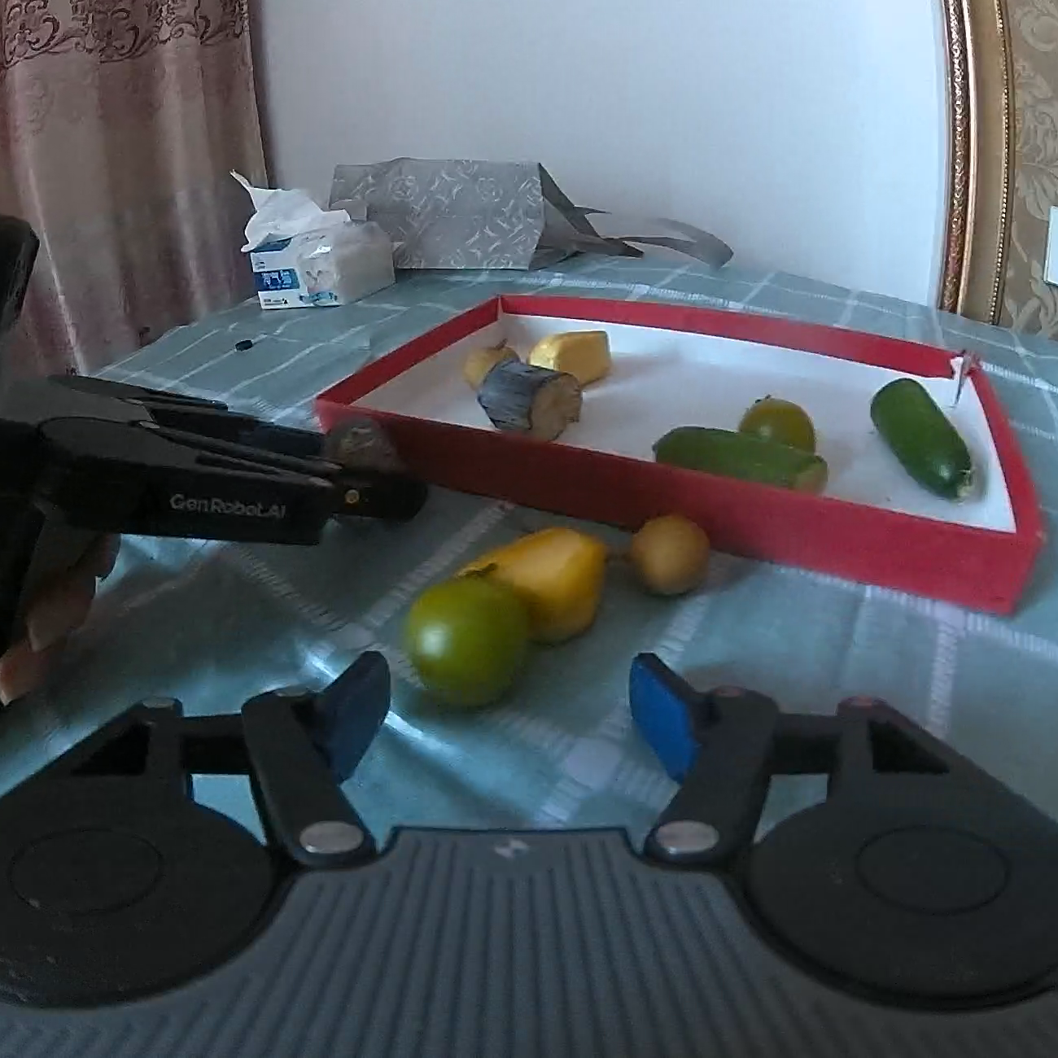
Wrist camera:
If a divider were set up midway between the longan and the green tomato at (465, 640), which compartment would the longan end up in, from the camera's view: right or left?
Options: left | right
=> right
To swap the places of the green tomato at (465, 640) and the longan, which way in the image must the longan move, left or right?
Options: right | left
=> left
